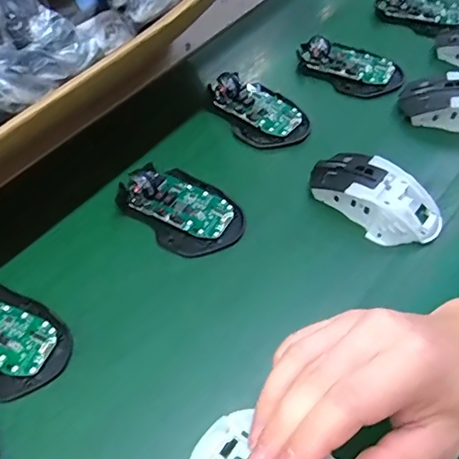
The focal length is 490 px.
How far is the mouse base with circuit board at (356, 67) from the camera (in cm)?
53.6
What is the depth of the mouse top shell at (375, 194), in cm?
42.1
